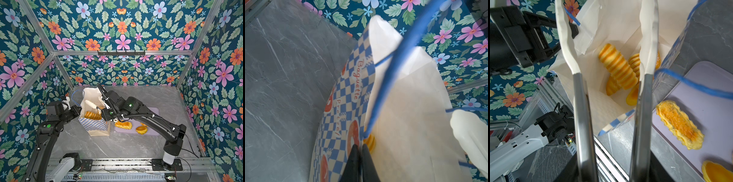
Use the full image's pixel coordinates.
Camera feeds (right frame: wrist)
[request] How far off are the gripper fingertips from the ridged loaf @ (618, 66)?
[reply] roughly 198 mm
